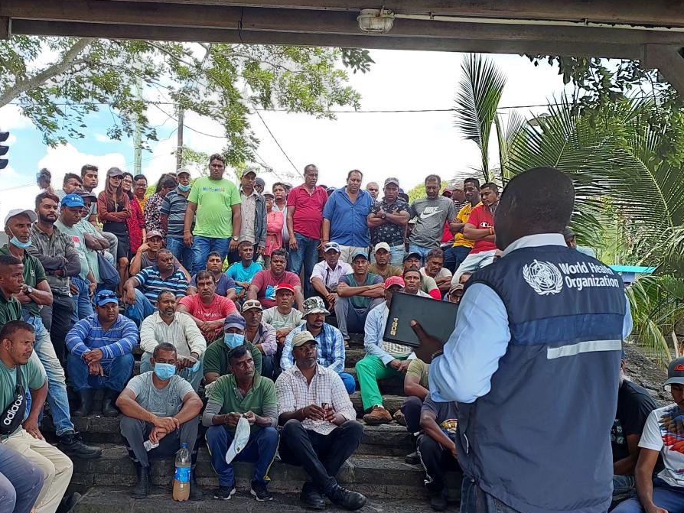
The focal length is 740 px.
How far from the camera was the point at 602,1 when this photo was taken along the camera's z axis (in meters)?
5.54

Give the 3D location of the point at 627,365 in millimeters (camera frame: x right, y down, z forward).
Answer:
(2685, 1051, 7326)

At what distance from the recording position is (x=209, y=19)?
18.3 ft

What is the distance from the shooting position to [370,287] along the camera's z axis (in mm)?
8552

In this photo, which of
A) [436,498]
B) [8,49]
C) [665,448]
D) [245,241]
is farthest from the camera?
[8,49]

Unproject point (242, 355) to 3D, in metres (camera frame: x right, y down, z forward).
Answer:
(-0.82, 0.82, 6.09)

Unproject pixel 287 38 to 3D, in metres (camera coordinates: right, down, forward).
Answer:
(-0.45, -1.74, 6.04)

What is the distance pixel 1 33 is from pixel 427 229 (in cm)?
579

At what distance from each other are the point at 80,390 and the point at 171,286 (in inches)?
72.1

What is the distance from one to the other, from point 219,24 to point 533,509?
4.32 m

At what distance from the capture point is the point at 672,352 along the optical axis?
1125cm

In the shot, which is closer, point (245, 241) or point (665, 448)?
point (665, 448)

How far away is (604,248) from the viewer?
977cm

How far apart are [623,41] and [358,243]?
173 inches

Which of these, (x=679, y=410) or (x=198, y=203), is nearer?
(x=679, y=410)

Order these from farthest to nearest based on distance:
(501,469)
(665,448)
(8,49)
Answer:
(8,49) → (665,448) → (501,469)

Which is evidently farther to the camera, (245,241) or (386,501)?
(245,241)

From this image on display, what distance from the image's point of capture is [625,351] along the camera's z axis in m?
7.62

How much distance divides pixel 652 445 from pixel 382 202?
601cm

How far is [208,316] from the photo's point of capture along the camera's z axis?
7.55 meters

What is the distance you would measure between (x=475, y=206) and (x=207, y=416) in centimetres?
465

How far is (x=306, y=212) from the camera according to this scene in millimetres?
9883

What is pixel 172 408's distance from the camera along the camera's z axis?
19.8 feet
